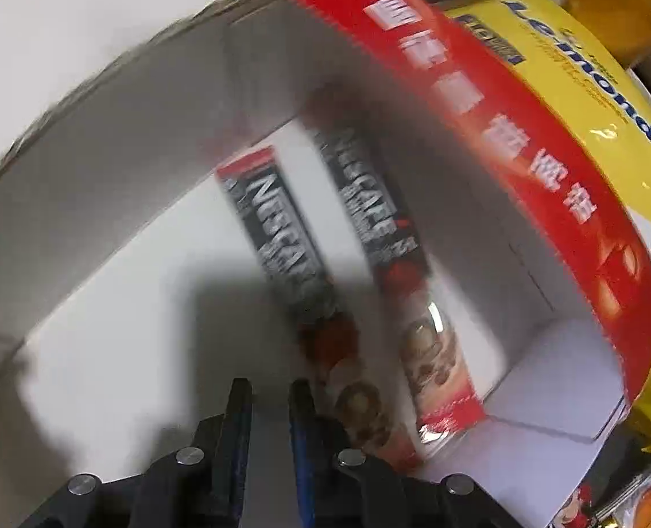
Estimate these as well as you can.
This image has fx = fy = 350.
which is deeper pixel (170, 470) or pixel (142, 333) pixel (142, 333)
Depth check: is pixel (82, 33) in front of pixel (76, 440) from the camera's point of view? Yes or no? no
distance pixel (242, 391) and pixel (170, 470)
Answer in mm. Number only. 44
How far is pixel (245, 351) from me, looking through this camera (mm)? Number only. 126
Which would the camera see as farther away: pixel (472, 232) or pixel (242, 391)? pixel (472, 232)
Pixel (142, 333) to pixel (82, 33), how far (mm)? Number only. 223
